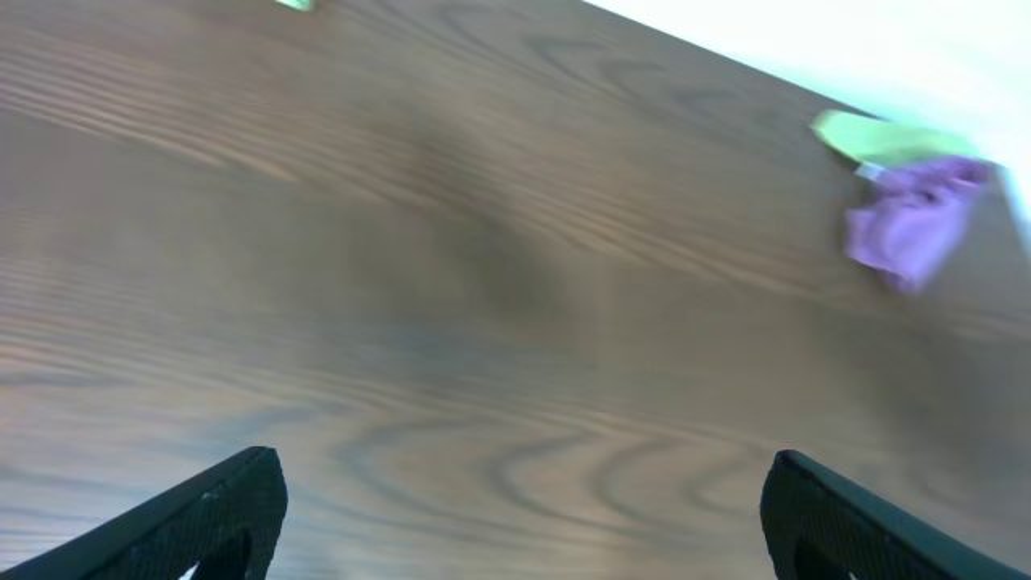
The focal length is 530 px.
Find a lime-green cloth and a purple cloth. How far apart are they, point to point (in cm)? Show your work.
Lime-green cloth: at (886, 144), depth ~ 73.1 cm
Purple cloth: at (907, 231), depth ~ 69.3 cm
Offset in the image plane ~ 12.7 cm
Depth offset = 73.1 - 69.3 = 3.8 cm
Total distance = sqrt(offset in the image plane**2 + depth offset**2) = sqrt(12.7**2 + 3.8**2) = 13.3 cm
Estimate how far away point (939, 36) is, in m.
0.708
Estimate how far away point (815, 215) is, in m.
0.678
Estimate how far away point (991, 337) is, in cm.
72.6
